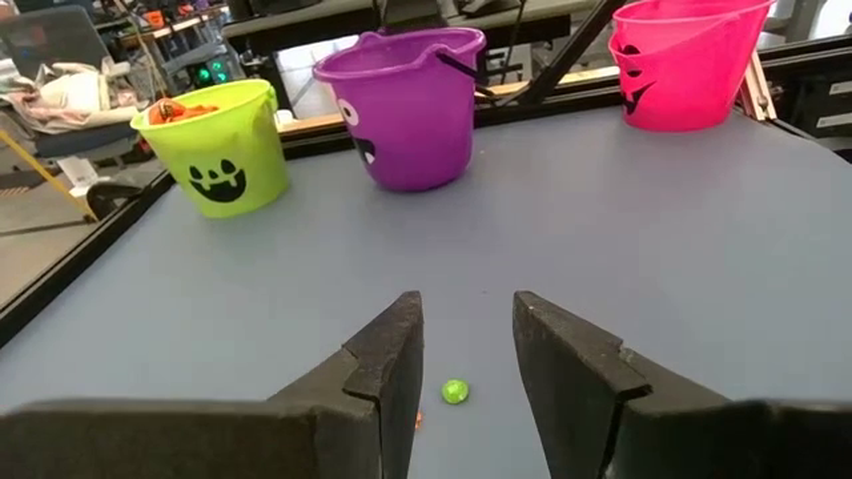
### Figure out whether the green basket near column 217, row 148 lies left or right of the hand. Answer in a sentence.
Relative to the gripper, the green basket near column 217, row 148 is on the left.

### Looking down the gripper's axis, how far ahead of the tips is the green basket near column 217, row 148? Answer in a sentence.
Looking down the gripper's axis, the fingertips are behind the green basket near column 217, row 148 by 34.2 cm.

